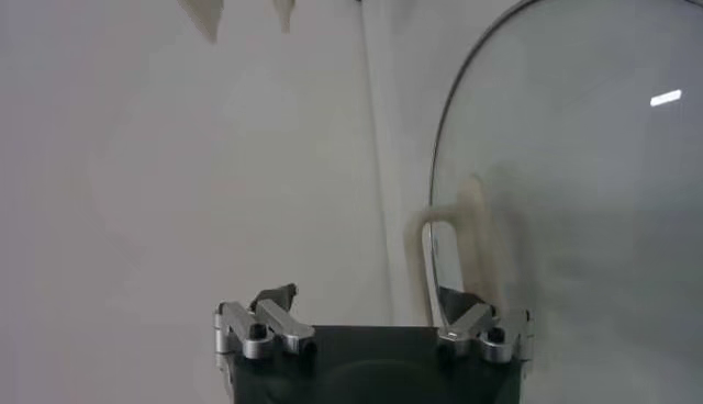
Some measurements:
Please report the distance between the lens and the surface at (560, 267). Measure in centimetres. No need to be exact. Depth: 19 centimetres.
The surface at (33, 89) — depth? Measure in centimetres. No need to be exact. About 53 centimetres.
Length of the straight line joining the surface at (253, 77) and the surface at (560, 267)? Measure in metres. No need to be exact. approx 0.51 metres
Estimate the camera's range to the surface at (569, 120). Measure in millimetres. I'd say 169 millimetres.
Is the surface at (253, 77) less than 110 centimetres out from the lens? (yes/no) yes
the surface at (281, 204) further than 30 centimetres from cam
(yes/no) yes
